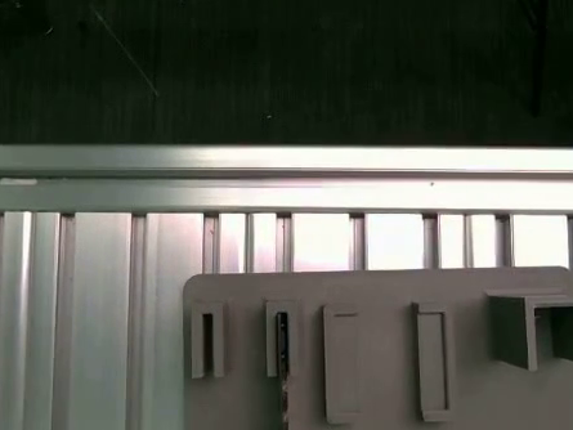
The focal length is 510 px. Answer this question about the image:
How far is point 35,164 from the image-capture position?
276mm

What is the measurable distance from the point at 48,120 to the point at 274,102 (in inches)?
18.76

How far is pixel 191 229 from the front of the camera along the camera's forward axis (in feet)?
0.900

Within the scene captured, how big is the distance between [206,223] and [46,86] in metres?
0.966

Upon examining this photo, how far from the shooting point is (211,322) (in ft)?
0.818

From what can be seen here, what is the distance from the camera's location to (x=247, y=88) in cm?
108.0

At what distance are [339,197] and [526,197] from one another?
4.02 inches

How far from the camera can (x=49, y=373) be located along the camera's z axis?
26.4 cm

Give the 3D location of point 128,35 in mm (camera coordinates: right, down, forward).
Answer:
(-338, -382, 1096)

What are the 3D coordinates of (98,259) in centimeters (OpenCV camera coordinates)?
(-10.1, 2.4, 27.1)

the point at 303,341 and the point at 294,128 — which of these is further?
the point at 294,128

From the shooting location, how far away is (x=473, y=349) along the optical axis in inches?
10.30

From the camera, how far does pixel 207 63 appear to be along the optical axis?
3.572ft

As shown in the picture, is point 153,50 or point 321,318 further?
point 153,50

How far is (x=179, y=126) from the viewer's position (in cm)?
106.4

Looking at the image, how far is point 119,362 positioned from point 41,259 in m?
0.070

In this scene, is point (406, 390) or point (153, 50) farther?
point (153, 50)
